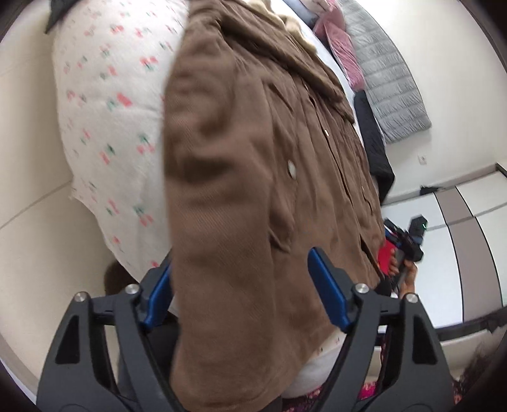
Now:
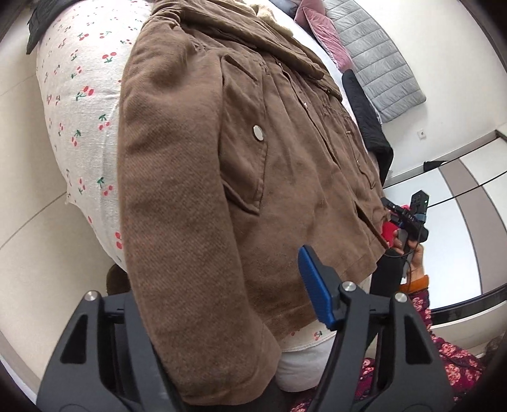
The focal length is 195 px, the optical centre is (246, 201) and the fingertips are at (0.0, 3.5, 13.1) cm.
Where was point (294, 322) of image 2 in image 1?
[312, 344]
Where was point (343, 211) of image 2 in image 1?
[350, 244]
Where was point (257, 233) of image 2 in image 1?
[288, 270]
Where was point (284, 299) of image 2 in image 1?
[306, 325]
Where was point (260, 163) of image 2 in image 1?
[293, 202]
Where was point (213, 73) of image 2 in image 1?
[261, 107]
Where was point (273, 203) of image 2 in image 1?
[300, 241]
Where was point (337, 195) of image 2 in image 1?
[347, 230]
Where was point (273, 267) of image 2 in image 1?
[300, 298]
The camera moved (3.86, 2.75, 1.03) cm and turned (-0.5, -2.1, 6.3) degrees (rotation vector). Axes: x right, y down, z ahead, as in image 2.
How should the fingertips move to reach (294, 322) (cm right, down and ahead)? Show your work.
Same point in image 1: (312, 344)
Lens distortion: too large to triangulate
Estimated depth: about 14.4 cm
Right of the camera: about 4.2 cm
Down from the camera: about 10.7 cm
From the fingertips = (right, down, depth) - fingertips = (4.2, 10.7, 14.4) - (0.0, 3.5, 13.1) = (4.2, 7.2, 1.3) cm
Between the fingers? no
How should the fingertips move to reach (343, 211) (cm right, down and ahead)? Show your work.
Same point in image 1: (350, 244)
Lens distortion: too large to triangulate
Estimated depth: about 22.1 cm
Right of the camera: about 12.1 cm
Down from the camera: about 1.2 cm
From the fingertips = (right, down, depth) - fingertips = (12.1, 1.2, 22.1) - (0.0, 3.5, 13.1) = (12.1, -2.3, 9.0) cm
Between the fingers? no
